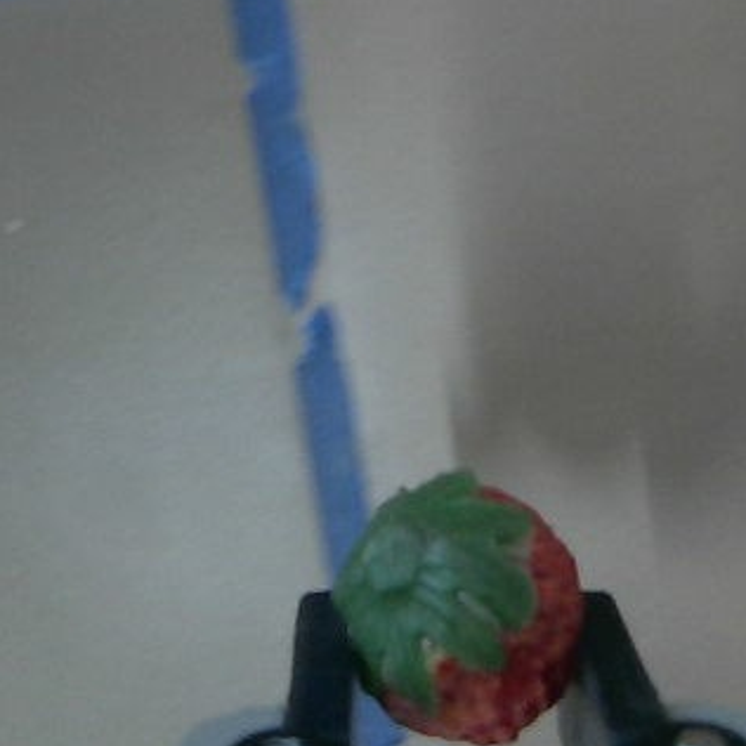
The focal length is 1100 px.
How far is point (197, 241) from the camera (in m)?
0.19
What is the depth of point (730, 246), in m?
0.17
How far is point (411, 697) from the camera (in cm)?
12.7
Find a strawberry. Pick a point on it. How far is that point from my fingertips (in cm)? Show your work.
Where the fingertips would meet: pixel (457, 663), depth ≈ 16.0 cm
Strawberry: pixel (456, 589), depth ≈ 12.8 cm
Forward = object depth − fingertip depth = 12.8 − 16.0 = -3.2 cm
Right of the fingertips ≈ -0.3 cm
Down from the fingertips ≈ -2.0 cm
Straight-line distance = √(forward² + right² + down²) = √((-3.2)² + (-0.3)² + (-2.0)²) = 3.8 cm
